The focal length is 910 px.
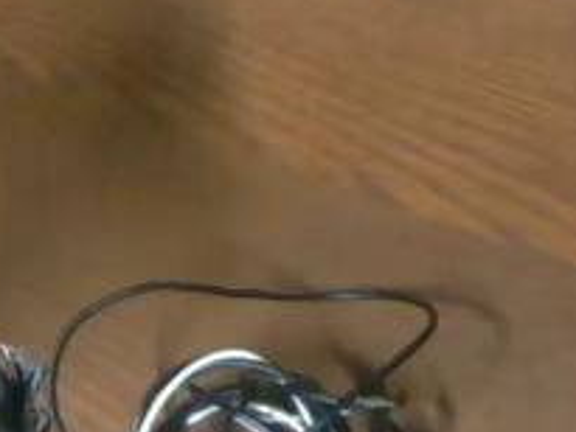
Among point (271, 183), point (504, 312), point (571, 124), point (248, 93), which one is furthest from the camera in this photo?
point (248, 93)

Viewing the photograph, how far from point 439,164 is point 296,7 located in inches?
6.62

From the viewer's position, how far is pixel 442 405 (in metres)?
0.465

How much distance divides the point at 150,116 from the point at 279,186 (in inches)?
4.56

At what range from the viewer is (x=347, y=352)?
498mm

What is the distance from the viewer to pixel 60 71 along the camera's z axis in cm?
67.2

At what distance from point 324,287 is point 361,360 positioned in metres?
0.049

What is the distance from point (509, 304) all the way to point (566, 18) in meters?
0.186

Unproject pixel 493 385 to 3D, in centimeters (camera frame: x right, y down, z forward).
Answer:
(10.4, 8.5, 45.9)

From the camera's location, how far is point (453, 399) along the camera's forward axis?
464mm

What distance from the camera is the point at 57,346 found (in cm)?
56.9

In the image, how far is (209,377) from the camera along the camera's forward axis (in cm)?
52.3

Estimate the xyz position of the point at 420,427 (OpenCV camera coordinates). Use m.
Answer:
(0.068, 0.105, 0.465)

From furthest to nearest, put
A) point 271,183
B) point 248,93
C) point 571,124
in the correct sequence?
point 248,93
point 271,183
point 571,124

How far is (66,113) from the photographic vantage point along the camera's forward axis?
2.137ft

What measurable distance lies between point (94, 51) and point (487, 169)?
0.308 meters

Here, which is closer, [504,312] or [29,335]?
[504,312]

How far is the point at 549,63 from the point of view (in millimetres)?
524

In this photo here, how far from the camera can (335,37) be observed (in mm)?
594

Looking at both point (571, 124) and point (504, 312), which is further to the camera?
point (571, 124)

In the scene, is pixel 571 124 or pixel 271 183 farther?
pixel 271 183

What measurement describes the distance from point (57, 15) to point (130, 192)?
181 mm

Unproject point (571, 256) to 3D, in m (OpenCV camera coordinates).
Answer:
(0.150, 0.022, 0.470)
